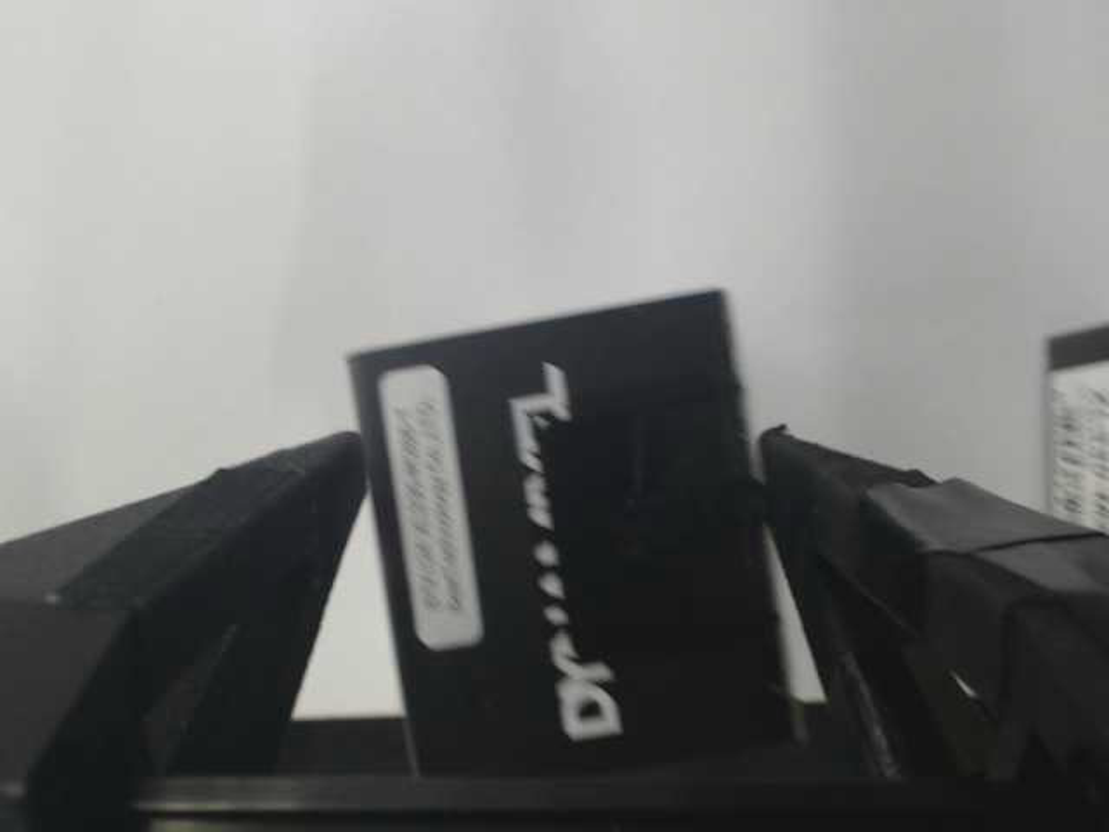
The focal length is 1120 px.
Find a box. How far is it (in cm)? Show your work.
Pixel: (572, 539)
Edges: (536, 321), (607, 767)
Size in pixels = √((607 - 536)² + (767 - 321)²) = 452 px
Physical size ≈ 5.9 cm
Distance = focal length · physical size / size in pixels = 1120 · 5.9 / 452 = 14.6 cm
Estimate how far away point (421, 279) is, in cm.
20.6
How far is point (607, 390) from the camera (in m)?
0.146
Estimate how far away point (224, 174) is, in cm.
20.8
